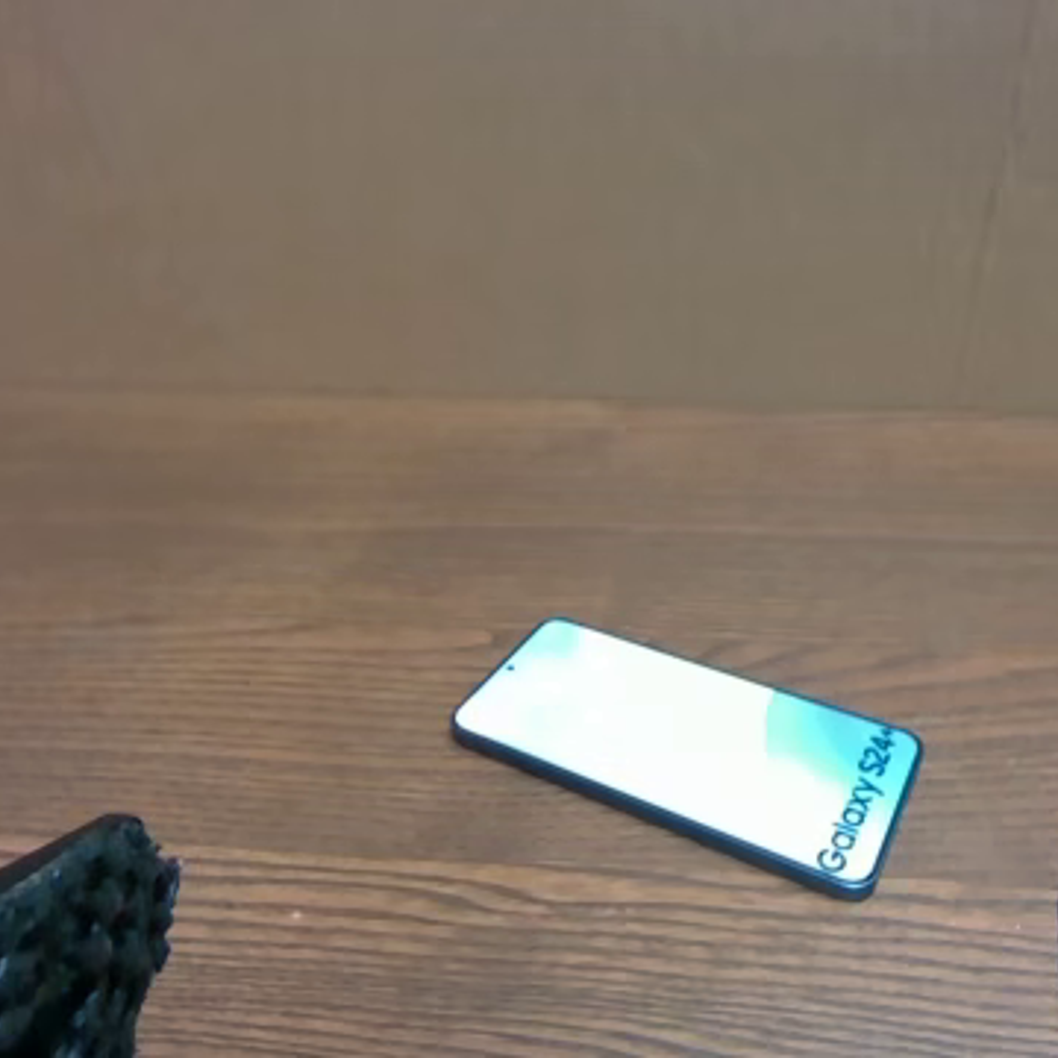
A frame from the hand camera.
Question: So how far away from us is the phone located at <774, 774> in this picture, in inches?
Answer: Its depth is about 12.9 inches.

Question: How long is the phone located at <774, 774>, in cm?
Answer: Maybe 15.9 centimetres.

